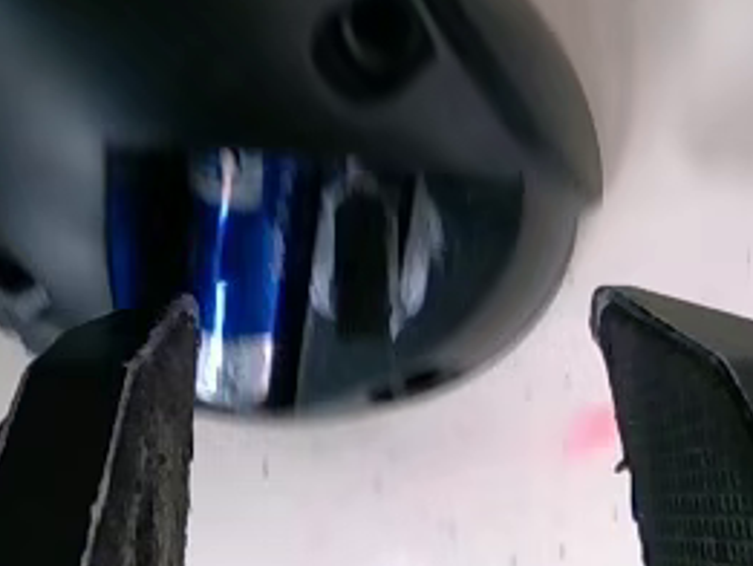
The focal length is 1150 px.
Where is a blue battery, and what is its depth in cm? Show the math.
Pixel: (249, 197)
Endpoints: (191, 280), (307, 280)
Apparent span = 307 - 191 = 116 px
Actual span ~ 1.2 cm
Depth = focal length * actual span / apparent span = 1150 * 1.2 / 116 = 11.9 cm
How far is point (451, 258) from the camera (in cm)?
11.5
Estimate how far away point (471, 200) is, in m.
0.11
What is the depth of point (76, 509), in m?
0.07
